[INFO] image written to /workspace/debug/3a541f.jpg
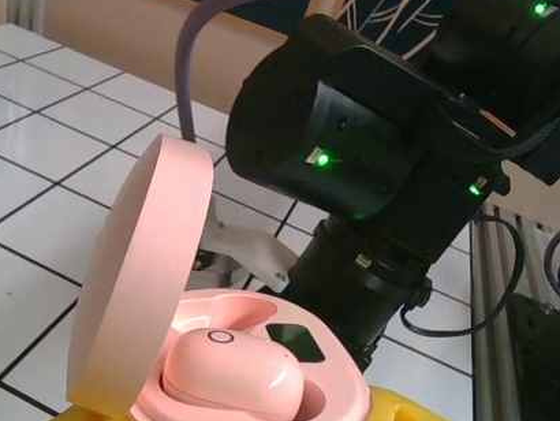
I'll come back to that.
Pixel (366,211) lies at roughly 23.4 centimeters from the camera.
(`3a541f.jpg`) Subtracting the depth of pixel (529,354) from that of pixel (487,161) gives -25.8 centimeters.
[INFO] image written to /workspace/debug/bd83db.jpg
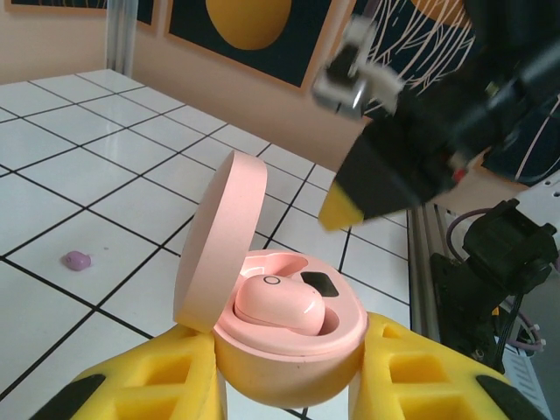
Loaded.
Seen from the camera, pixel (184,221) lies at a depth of 43.1 centimeters.
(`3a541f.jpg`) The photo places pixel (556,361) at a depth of 45.5 centimeters.
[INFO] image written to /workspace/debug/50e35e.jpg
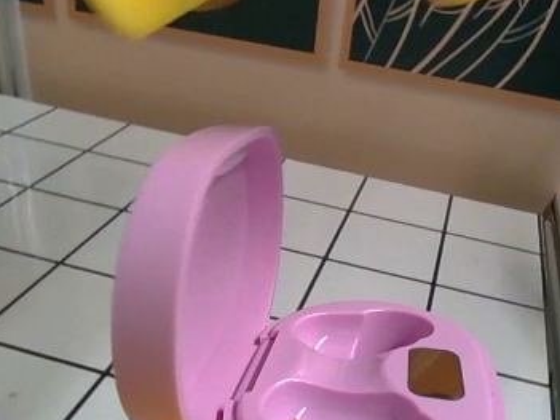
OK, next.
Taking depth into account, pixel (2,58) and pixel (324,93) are 42.4 centimeters apart.
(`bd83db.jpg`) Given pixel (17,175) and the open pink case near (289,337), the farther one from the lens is pixel (17,175).
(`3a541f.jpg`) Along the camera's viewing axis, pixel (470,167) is 24.1 centimeters out.
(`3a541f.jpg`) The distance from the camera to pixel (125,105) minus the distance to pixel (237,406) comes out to 58.3 centimeters.
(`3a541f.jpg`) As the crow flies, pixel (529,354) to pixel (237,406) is 47.4 centimeters.
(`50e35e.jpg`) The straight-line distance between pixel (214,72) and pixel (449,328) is 73.4 centimeters.
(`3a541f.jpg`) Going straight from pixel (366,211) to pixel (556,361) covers 31.5 centimeters.
